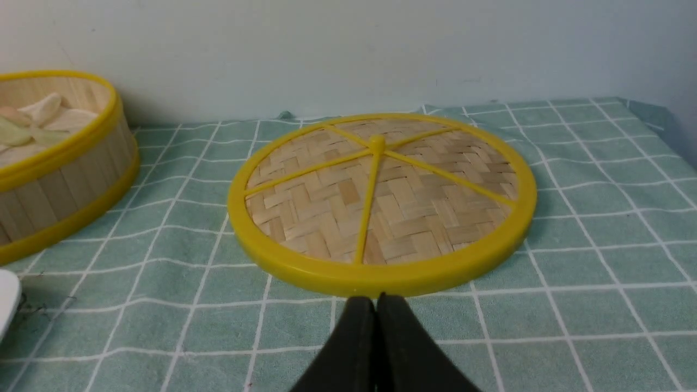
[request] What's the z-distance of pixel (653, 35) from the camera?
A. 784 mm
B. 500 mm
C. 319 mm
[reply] B. 500 mm
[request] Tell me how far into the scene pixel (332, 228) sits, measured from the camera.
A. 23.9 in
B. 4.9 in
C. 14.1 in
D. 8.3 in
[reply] C. 14.1 in
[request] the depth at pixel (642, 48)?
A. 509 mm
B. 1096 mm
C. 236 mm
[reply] A. 509 mm
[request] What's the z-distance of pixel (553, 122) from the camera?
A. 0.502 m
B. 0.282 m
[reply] A. 0.502 m
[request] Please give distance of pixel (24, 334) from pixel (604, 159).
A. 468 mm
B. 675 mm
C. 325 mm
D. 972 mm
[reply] A. 468 mm
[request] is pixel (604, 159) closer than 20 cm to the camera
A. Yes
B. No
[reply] B. No
